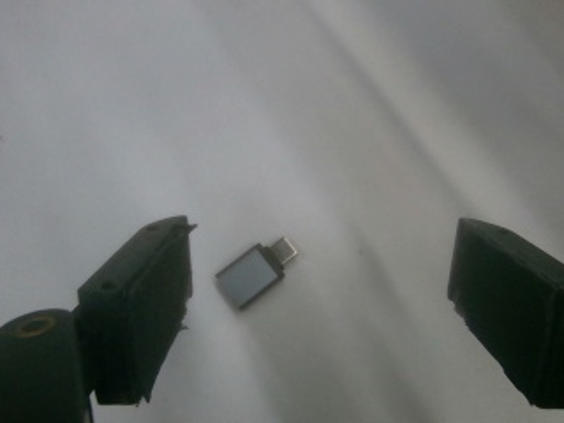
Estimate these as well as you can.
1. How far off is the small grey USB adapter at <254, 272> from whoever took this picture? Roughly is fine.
13 centimetres
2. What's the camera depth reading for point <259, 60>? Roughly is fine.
16 centimetres
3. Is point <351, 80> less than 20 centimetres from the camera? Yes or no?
Yes
